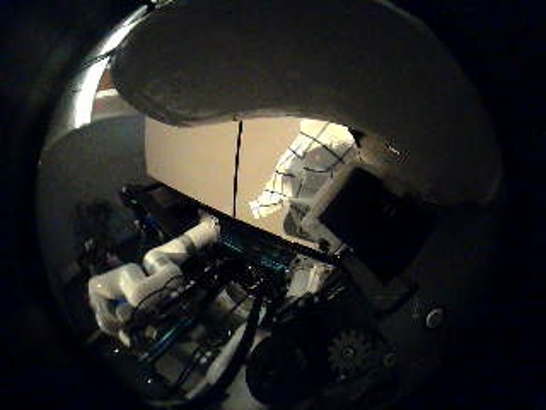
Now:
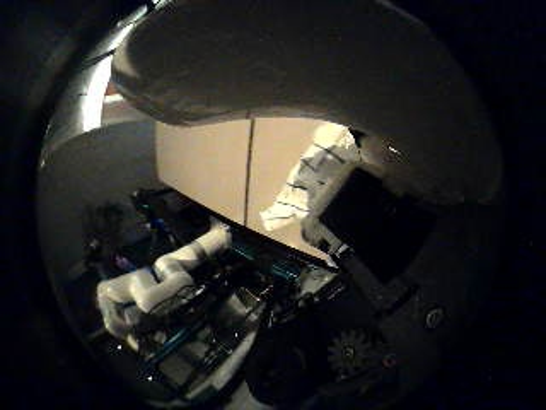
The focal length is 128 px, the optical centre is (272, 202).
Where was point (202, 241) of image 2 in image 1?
[190, 234]
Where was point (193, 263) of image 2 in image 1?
[182, 257]
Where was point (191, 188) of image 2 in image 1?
[180, 181]
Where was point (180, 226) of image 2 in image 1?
[168, 222]
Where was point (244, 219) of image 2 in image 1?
[233, 211]
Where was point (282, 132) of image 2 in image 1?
[270, 122]
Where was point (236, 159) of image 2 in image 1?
[224, 150]
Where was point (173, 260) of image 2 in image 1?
[162, 253]
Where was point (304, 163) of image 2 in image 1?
[291, 151]
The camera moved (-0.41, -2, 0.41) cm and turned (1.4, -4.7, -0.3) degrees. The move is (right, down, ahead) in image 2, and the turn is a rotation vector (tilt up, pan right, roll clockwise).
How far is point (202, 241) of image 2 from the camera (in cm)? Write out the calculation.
Same point in image 1: (190, 234)
Lens distortion: too large to triangulate
Depth ≈ 47.2 cm
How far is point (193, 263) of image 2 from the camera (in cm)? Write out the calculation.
Same point in image 1: (182, 257)
Lens distortion: too large to triangulate
Depth ≈ 41.0 cm
